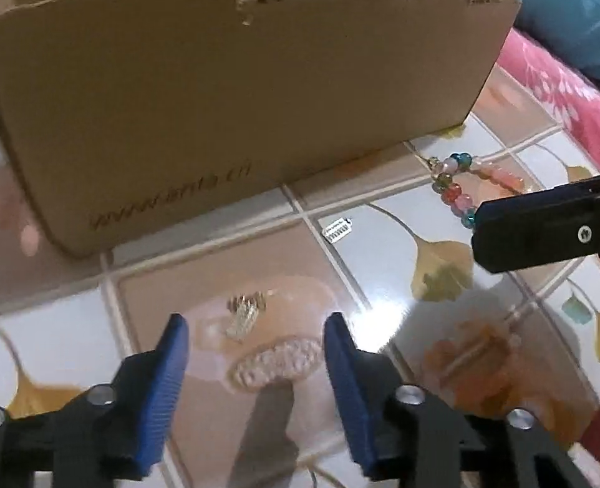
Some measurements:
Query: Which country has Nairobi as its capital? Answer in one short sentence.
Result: Nairobi is the capital of Kenya.
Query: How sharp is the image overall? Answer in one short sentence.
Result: The image is somewhat soft and blurry.
Query: Need to know the nearer one: the spot at column 319, row 418 or the spot seen at column 246, row 303. Tell me briefly.
Result: That's the spot at column 319, row 418.
Query: How far back from the lens is the spot at column 379, row 242, in mm? Tell me briefly.
Result: 193 millimetres or so.
Query: I want to know how far the spot at column 261, row 424 is from the camera. I need it in mm. Tell me briefly.
Result: Roughly 131 millimetres.
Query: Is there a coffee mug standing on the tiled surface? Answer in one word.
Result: No
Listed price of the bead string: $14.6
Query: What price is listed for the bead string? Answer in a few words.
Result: $14.6
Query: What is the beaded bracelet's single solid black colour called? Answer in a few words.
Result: It's multicoloured, not black.
Query: Tell me the distance between the camera and the spot at column 479, row 72. I need it in mm. Tell me briefly.
Result: I'd estimate 233 millimetres.
